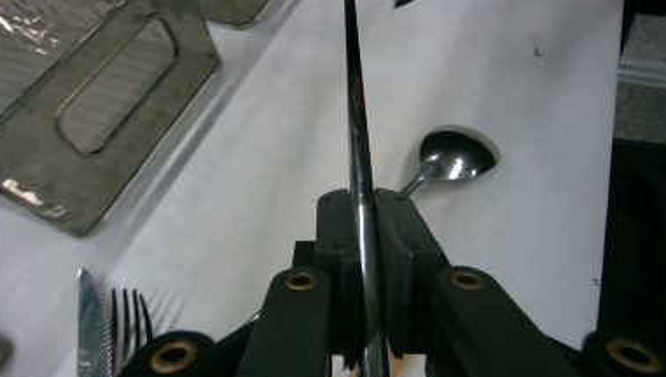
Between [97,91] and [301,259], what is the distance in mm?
161

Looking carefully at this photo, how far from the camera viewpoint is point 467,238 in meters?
0.183

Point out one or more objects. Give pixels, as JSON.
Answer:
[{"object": "thin metal rod", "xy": [355, 116]}]

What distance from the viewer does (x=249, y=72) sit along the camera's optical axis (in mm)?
260

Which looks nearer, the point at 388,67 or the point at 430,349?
the point at 430,349

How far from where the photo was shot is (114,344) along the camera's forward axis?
0.171m

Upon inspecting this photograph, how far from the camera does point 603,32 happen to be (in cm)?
24.6

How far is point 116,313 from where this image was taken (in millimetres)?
181

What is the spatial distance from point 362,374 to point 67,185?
175mm

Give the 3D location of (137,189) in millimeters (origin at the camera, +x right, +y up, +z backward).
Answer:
(-114, -1, -219)

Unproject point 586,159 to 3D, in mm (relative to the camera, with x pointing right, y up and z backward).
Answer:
(133, 15, -198)

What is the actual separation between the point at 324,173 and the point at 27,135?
0.136 m

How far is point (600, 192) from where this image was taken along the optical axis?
18.8cm

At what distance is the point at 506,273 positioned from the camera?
0.566 feet

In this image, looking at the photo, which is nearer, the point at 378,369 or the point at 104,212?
the point at 378,369

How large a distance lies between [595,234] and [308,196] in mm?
140

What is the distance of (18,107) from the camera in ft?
0.499

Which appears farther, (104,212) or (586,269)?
(104,212)
